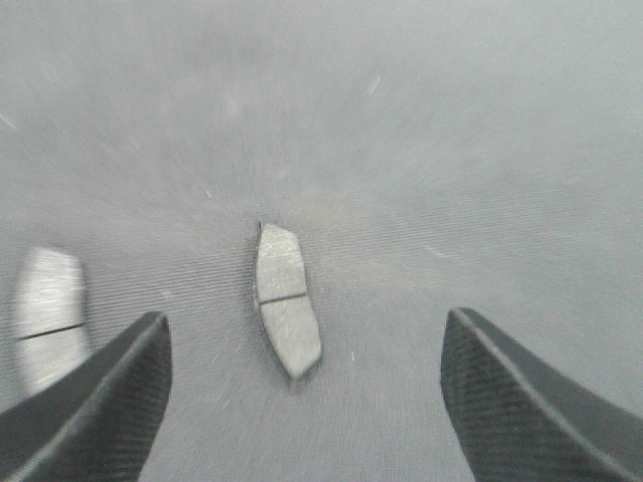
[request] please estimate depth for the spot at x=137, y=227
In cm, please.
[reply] I'd estimate 33.7cm.
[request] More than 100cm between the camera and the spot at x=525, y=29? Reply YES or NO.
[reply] NO
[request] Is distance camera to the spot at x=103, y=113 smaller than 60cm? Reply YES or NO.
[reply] YES
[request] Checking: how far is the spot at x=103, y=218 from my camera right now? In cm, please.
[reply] Roughly 33.7cm.
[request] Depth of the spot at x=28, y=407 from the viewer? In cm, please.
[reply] Its depth is about 8.2cm.
